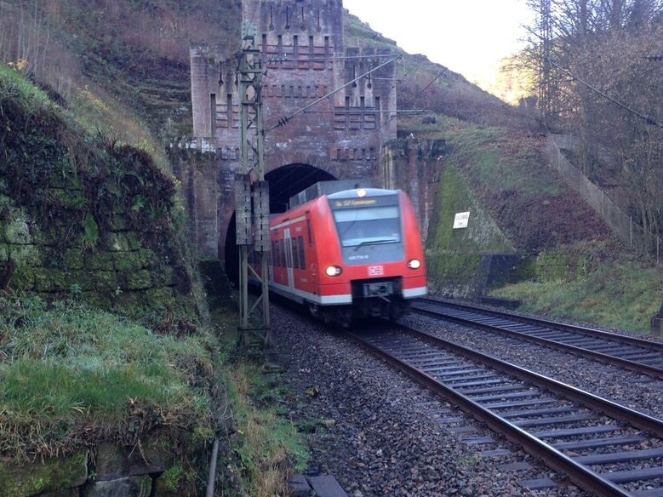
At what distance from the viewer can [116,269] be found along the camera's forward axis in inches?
325

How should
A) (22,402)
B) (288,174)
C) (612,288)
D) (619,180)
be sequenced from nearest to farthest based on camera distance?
(22,402) < (612,288) < (619,180) < (288,174)

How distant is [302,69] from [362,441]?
1884 cm

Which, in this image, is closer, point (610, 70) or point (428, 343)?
point (428, 343)

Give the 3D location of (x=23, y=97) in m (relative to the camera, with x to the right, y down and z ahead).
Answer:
(-3.88, -1.90, 8.31)

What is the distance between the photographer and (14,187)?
7.66m

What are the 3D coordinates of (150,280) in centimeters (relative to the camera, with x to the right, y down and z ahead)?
(-238, 42, 863)

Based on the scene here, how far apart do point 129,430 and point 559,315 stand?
14809 mm

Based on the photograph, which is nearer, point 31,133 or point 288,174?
point 31,133

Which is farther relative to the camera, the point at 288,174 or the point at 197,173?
the point at 288,174

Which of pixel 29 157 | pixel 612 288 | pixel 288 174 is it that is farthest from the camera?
pixel 288 174

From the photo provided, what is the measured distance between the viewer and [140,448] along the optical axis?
4.53m

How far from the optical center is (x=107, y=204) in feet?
28.6

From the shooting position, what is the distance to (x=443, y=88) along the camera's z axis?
4506 cm

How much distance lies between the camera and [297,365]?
11.7 m

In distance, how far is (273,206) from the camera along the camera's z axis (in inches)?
1434

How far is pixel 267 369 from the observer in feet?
35.7

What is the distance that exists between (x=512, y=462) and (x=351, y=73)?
65.8 feet

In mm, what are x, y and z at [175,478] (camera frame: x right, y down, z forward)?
(-1091, 1612, 4610)

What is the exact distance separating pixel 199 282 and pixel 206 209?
10151 millimetres

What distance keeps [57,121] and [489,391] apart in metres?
6.70

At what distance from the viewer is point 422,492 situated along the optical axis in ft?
18.6

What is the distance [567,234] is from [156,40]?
2739 cm
